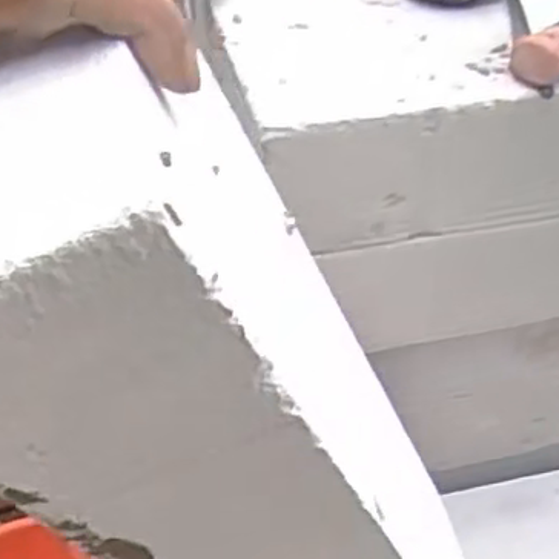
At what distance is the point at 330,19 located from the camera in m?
0.596

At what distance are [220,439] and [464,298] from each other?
368 mm

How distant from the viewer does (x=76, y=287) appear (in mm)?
235

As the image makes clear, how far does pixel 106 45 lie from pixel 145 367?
87mm

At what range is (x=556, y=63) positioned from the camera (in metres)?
0.528

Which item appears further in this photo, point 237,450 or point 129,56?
point 237,450

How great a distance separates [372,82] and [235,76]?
0.079 metres

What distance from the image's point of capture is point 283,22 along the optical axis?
1.935 ft

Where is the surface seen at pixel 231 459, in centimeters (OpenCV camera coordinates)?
(-1.6, 5.9, 30.7)

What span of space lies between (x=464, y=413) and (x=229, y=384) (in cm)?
51.3

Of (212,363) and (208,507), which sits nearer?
(212,363)

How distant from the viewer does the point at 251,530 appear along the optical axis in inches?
13.62

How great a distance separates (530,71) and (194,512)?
0.330 metres

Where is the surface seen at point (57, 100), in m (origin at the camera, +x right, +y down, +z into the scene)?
(-0.060, -0.048, 0.264)

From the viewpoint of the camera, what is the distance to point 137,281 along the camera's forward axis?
23.7 cm

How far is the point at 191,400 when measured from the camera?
0.909 ft

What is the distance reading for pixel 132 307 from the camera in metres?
0.243

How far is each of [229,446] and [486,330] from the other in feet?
1.307

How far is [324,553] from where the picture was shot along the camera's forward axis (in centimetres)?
37.5

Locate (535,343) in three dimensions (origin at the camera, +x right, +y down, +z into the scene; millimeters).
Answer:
(188, 48, 704)
